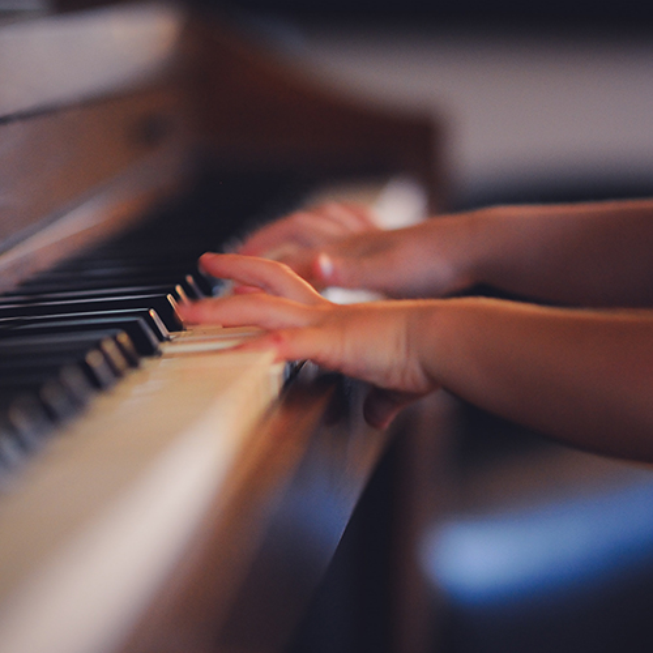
(1) By what amount is the black piano key at <118, 277> deeper than point <174, 495> in cm? Answer in JSON.
Solution: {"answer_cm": 17.1}
(2) Estimate depth: point <577, 240>. Measure in cm. Answer in JSON.
Solution: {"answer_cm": 55.9}
(3) Tell me the distance between the camera and point <73, 30>. Measure in cm. Answer in JSON.
Solution: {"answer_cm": 59.3}
(4) Give the depth of point <500, 244> relative to the camera. Measure in cm. Answer in JSON.
Solution: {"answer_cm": 56.5}
(5) Please estimate how far the black piano key at <118, 277> lies from point <73, 30>. Measure in cm. Answer in JSON.
Solution: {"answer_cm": 18.2}
